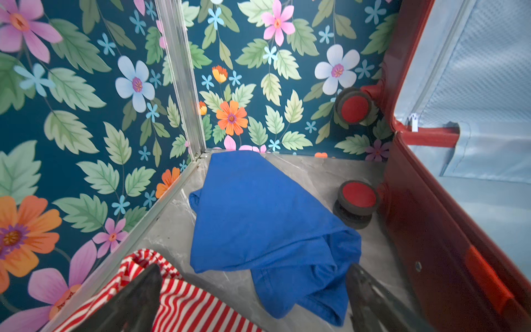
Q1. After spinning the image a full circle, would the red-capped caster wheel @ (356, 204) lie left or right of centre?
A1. right

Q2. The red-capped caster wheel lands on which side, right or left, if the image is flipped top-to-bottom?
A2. right

